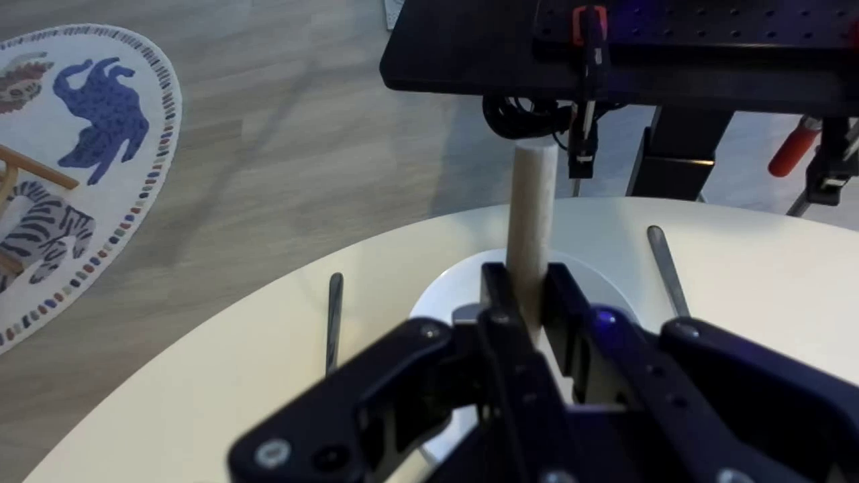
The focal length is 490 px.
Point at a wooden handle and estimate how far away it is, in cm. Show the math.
Pixel: (535, 159)
Opposite edges: (507, 239), (549, 242)
Apparent size = √((549 - 507)² + (242 - 239)²) = 42 px
Actual size ≈ 1.3 cm
Distance from the camera = focal length · actual size / apparent size = 490 · 1.3 / 42 = 15.2 cm
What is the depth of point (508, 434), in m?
0.08
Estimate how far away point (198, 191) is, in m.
1.55
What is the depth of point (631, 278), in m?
0.42
